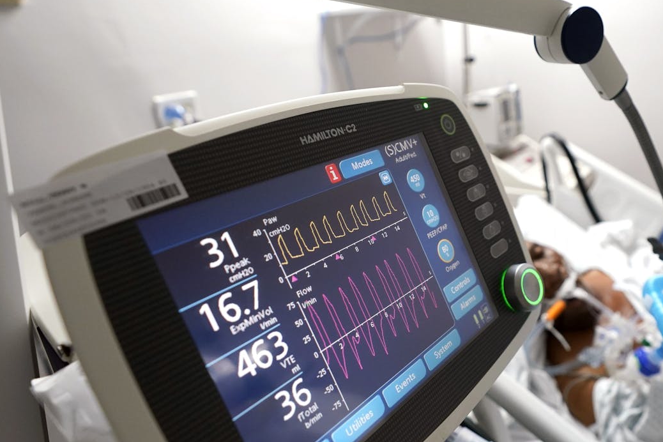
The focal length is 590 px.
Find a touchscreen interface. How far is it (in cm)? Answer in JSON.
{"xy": [323, 299], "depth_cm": 36.3}
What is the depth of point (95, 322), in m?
0.273
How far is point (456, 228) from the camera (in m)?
0.461
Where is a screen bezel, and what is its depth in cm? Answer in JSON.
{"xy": [182, 353], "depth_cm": 29.8}
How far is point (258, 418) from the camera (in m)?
0.322
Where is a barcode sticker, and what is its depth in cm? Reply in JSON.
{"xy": [98, 197], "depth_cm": 28.3}
